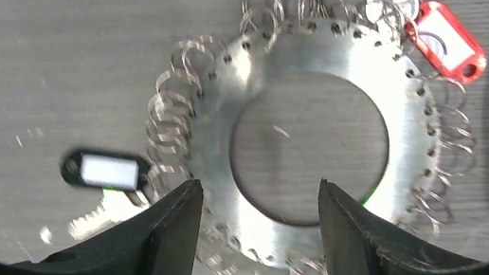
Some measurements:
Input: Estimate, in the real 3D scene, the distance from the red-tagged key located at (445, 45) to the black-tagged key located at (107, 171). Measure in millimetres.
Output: That's roughly 189 millimetres.
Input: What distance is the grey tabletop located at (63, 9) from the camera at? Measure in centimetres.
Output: Roughly 18.5 centimetres from the viewpoint.
